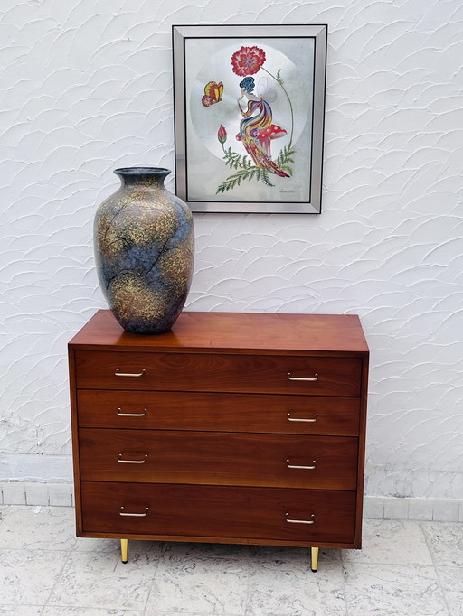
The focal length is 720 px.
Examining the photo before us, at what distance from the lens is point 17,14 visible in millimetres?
2391

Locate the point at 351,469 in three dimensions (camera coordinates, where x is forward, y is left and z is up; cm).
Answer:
(225, -37, -50)

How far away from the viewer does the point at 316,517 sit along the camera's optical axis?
7.53ft

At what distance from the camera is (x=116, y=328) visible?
237 cm

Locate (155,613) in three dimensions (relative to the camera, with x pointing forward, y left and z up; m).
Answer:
(2.18, 0.23, -0.93)

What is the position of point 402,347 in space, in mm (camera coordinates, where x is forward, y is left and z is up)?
(2557, -609, -140)

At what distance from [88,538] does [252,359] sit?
3.17ft

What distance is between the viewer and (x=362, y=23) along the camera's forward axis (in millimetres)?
2314

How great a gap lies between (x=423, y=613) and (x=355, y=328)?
2.94 ft

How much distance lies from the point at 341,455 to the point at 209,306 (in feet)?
2.37

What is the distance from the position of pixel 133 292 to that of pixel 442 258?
42.0 inches

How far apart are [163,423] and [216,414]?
0.17 m

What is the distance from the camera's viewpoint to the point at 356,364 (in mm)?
2166

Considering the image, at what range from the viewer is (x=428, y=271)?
2.49m

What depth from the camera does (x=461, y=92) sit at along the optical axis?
2336 millimetres

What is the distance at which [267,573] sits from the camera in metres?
2.37

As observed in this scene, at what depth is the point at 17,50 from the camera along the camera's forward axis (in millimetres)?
2416

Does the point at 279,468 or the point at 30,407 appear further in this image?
the point at 30,407

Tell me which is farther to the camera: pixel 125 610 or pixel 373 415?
pixel 373 415

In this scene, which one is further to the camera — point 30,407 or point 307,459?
point 30,407

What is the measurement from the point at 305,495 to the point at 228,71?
1394 mm
